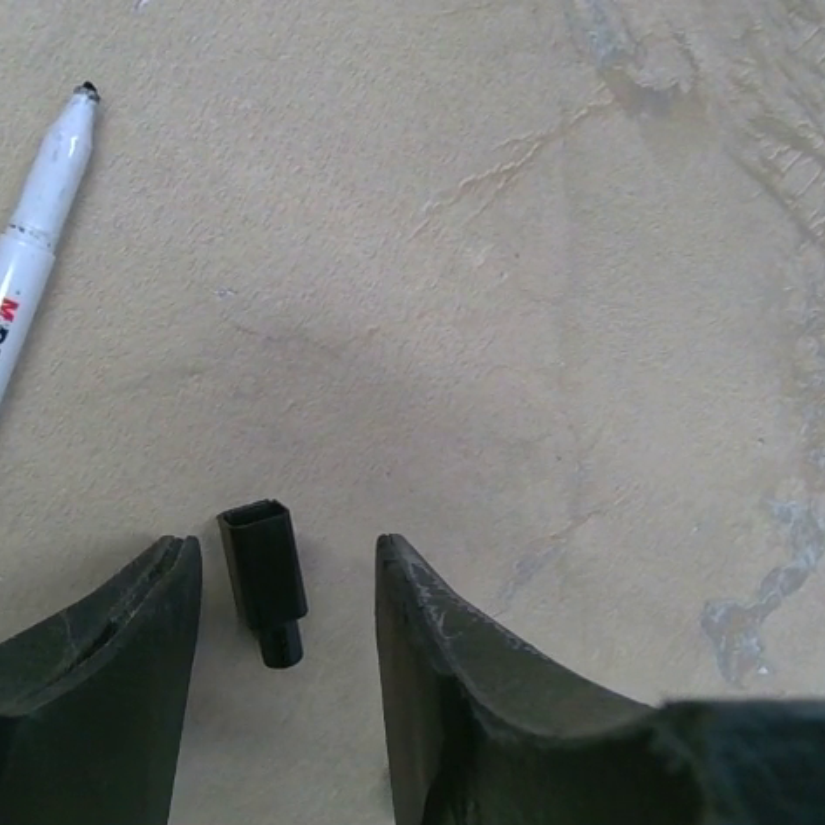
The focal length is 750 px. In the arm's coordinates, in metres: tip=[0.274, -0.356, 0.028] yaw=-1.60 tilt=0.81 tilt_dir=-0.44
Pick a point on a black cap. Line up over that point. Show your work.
Black cap: pixel (260, 548)
Spot straight below the gripper: (278, 540)
Gap right in the picture ≈ -0.003 m
Gap up in the picture ≈ -0.002 m
Picture right, in the arm's axes = (cos(yaw), sin(yaw)) = (cos(-1.60), sin(-1.60)) = (-0.029, -1.000)
Picture up, in the arm's axes = (-sin(yaw), cos(yaw)) = (1.000, -0.029)
Move = gap right × picture right + gap up × picture up = -0.003 × (-0.029, -1.000) + (-0.002) × (1.000, -0.029) = (-0.002, 0.003) m
Target = tip + move = (0.274, -0.356) + (-0.002, 0.003) = (0.272, -0.353) m
Distance to move = √((-0.002)² + 0.003²) = 0.004 m
Already lined up (within 0.02 m)? 0.004 < 0.02, so yes
